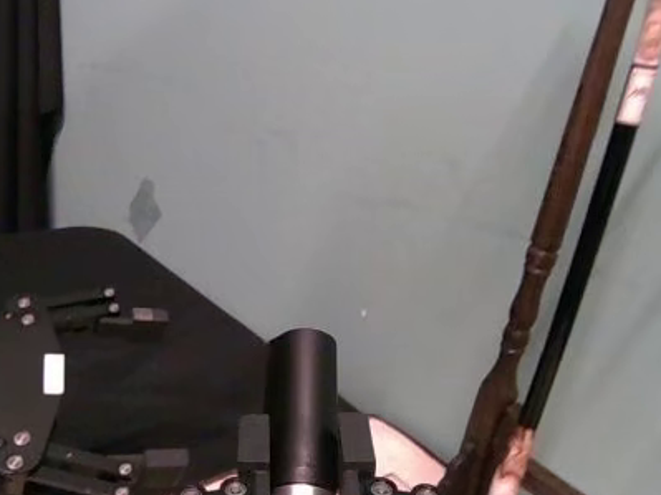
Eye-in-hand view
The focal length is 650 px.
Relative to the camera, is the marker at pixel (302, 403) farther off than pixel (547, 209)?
no
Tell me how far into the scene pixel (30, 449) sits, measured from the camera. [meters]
0.220
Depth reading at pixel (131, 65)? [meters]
0.713
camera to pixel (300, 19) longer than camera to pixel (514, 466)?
yes
